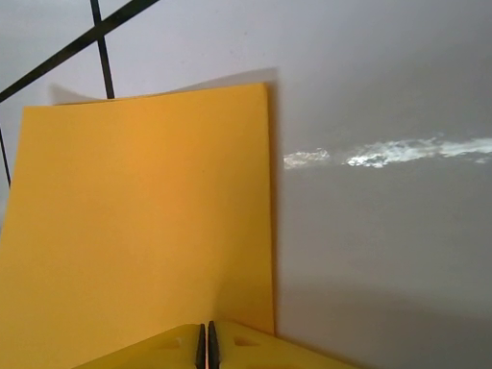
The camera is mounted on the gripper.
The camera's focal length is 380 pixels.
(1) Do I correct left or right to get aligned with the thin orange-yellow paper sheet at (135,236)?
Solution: Left
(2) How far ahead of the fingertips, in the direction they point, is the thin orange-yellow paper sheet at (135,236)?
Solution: 2cm
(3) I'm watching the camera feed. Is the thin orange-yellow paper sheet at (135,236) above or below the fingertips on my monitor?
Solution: Above
